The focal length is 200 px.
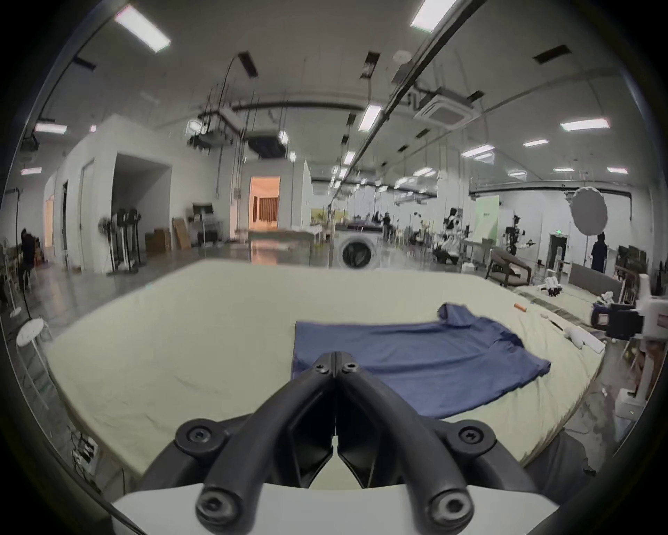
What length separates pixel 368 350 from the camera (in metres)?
0.440

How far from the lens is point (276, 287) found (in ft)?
2.632

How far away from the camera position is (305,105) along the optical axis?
3.690 metres

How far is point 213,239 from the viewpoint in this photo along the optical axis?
210.28 inches

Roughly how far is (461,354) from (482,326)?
0.200 metres

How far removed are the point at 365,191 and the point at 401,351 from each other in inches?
342.23

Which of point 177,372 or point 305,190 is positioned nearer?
point 177,372

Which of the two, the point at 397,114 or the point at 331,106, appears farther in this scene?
the point at 397,114

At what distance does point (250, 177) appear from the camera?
248.48 inches

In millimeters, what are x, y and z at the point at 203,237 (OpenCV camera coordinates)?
(-3946, -911, 5028)

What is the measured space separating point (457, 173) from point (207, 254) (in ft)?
28.665

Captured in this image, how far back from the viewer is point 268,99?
15.934 ft

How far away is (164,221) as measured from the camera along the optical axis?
3859 millimetres

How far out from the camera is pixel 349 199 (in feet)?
27.127

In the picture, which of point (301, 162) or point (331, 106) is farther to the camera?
point (301, 162)

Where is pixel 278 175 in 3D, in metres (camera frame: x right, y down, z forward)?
(-2.033, -3.336, 6.473)

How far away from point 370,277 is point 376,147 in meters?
9.284

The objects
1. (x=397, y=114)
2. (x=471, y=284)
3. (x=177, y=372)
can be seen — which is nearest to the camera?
(x=177, y=372)

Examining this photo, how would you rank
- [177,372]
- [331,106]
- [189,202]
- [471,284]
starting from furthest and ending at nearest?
1. [189,202]
2. [331,106]
3. [471,284]
4. [177,372]

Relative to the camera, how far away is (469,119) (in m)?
2.563

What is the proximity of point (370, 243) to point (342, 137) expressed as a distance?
314.02 inches

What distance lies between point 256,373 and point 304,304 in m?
0.345

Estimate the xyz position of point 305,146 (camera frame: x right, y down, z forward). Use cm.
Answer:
(-132.3, -559.3, 796.9)
